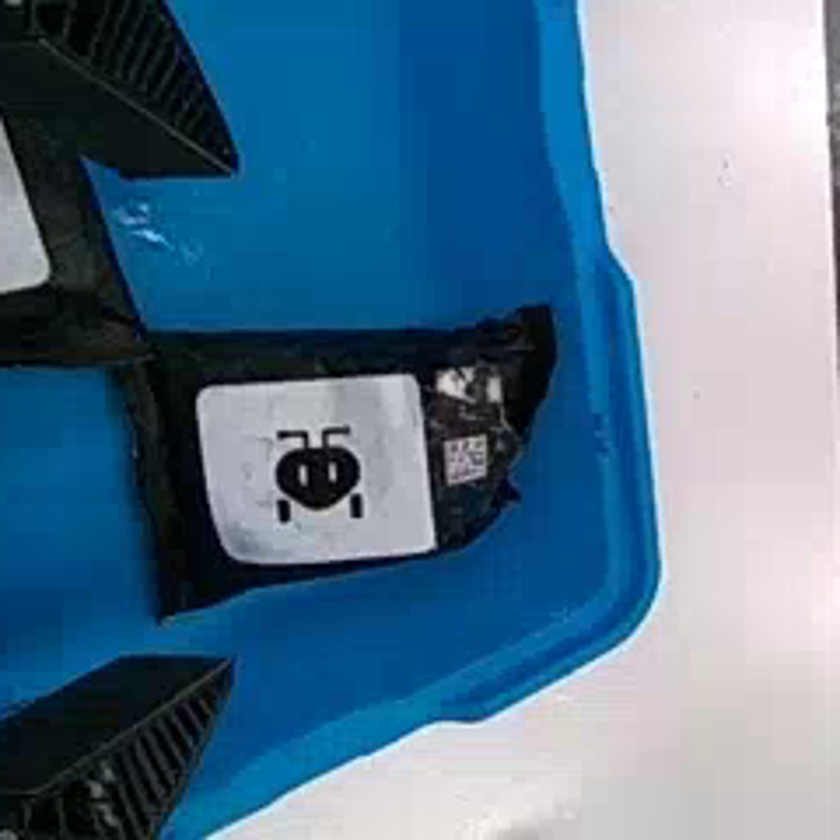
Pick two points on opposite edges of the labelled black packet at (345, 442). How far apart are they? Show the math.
Physical span ≈ 12.2 cm
Endpoints: (139, 479), (532, 410)
Apparent span = √((532 − 139)² + (479 − 410)²) = 399 px
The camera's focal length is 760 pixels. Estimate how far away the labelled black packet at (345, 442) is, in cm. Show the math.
Distance from the camera = focal length × physical span / apparent span = 760 × 12.2 / 399 = 23.2 cm
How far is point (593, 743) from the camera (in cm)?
35.8
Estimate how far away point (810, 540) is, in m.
0.415
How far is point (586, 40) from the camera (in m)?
0.289
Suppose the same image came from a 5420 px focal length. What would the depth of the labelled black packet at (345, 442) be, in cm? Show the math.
Distance from the camera = focal length × physical span / apparent span = 5420 × 12.2 / 399 = 165.7 cm
